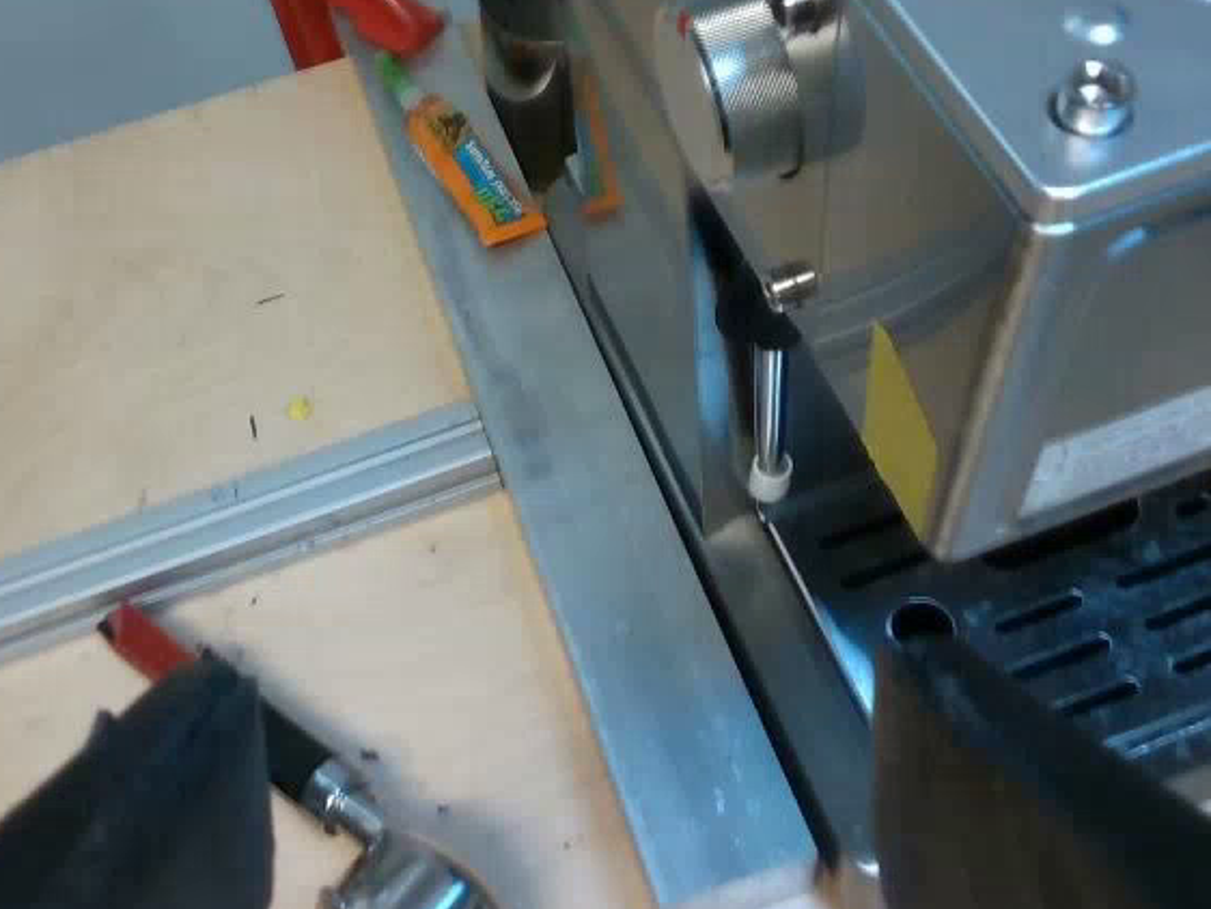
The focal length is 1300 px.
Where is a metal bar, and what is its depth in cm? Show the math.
Location: (235, 528)
Endpoints: (137, 515), (166, 599)
Apparent size = √((166 − 137)² + (599 − 515)²) = 89 px
Real size ≈ 3.5 cm
Distance from the camera = focal length × real size / apparent size = 1300 × 3.5 / 89 = 51.1 cm
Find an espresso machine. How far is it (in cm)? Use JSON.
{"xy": [878, 205], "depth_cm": 21.7}
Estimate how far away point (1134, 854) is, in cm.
8.0
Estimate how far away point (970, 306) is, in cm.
19.5
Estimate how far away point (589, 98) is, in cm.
42.2
